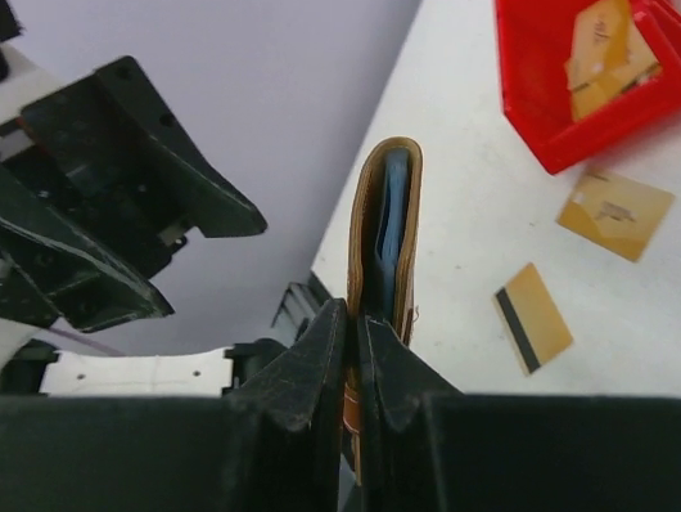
Q1. I need to know: is the spot at pixel (351, 88) nearer the camera than the spot at pixel (163, 30) is?
A1. no

Q2. distance the spot at pixel (118, 268) and the spot at pixel (163, 30)
Answer in cm. Roughly is fine. Digits only.
A2. 62

Q3. Can you estimate how far the spot at pixel (351, 88) is from the spot at pixel (625, 219), in cm? Roughly is fine. Digits only.
A3. 55

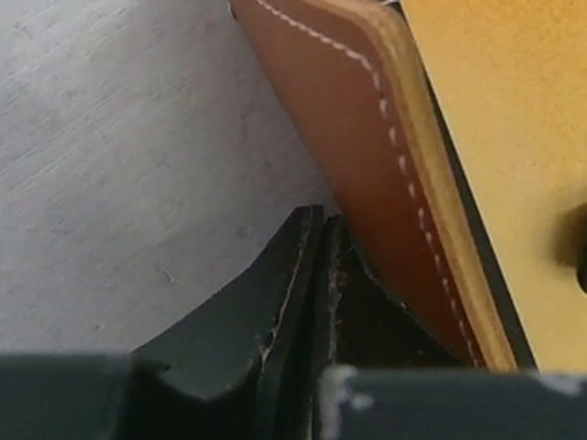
Q4. I need to know: is the spot at pixel (54, 140) nearer the camera than the spot at pixel (547, 220) is?
A4. no

Q5. distance the spot at pixel (322, 323) and the spot at pixel (104, 242)
Answer in cm. Roughly is fine. Digits only.
A5. 5

Q6. Can you estimate how far the spot at pixel (547, 220) is from the spot at pixel (229, 21), in cm? Roughly is fine. Digits only.
A6. 7

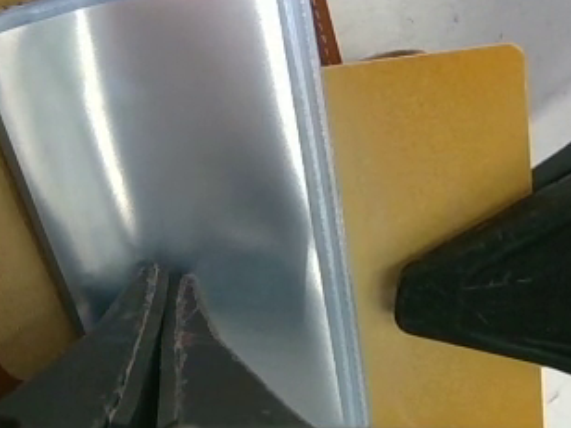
Q7. I need to know: is the spot at pixel (542, 278) nearer the camera than the spot at pixel (234, 212) is?
A7. yes

Q8. distance the spot at pixel (15, 86) and the spot at pixel (190, 390)
Answer in cm. Roughly is fine. Digits only.
A8. 7

Q9. Can you estimate how far the spot at pixel (214, 354) is from the spot at pixel (542, 278), in cm? Roughly is fine. Digits only.
A9. 6

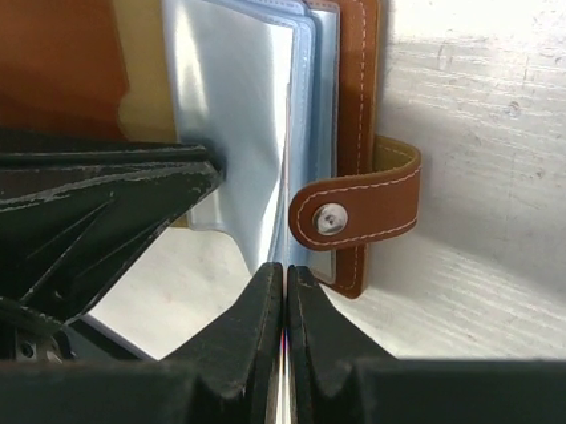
Q10. I need to know: is the spot at pixel (433, 76) nearer the camera than the spot at pixel (243, 145) is?
A10. yes

Q11. distance the spot at pixel (522, 144) and the spot at pixel (364, 64)
Answer in cm. Roughly is fine. Digits only.
A11. 5

Q12. Can you estimate how far the spot at pixel (243, 145) is from the spot at pixel (433, 76), in cm? Roughly is fine. Digits only.
A12. 7

